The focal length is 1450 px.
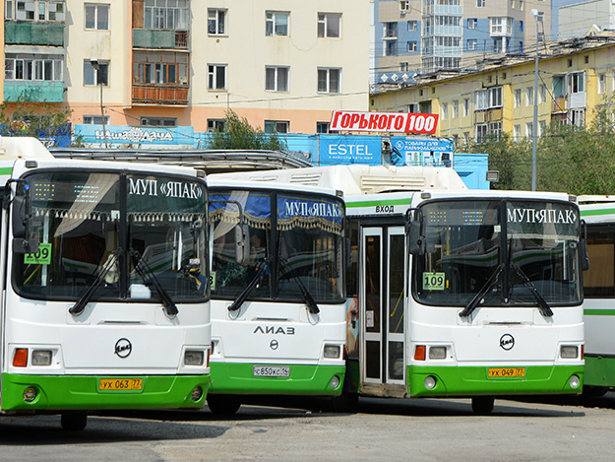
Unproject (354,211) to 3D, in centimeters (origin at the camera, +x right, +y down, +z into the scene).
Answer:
(62, -26, 1907)

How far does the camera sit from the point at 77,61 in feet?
213

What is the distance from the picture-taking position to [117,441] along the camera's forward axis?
1441 cm

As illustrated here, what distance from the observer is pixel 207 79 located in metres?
66.9

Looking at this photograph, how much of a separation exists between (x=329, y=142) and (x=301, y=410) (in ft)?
138

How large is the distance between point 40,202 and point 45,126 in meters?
43.0

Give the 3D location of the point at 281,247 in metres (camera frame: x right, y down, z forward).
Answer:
(-0.31, 0.20, 17.49)

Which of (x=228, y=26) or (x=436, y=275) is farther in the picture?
(x=228, y=26)

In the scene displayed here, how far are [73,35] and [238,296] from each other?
162 feet

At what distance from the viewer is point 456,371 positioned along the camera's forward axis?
690 inches

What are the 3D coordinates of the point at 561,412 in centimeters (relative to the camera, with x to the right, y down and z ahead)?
(342, 244, 1961)

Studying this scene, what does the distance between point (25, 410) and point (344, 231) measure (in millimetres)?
5795

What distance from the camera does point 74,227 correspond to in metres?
13.7

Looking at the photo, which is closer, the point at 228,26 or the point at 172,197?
the point at 172,197

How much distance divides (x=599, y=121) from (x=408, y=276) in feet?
131

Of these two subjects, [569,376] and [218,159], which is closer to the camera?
[569,376]

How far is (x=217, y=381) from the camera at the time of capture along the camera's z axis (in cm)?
1709

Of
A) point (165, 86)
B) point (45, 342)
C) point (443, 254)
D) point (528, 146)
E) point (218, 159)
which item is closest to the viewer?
point (45, 342)

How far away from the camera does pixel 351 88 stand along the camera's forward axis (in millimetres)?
68759

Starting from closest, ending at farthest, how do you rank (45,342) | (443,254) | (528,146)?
(45,342) → (443,254) → (528,146)

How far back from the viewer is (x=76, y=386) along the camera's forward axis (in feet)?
44.8

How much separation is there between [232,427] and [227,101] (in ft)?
168

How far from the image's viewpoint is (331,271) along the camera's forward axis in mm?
17875
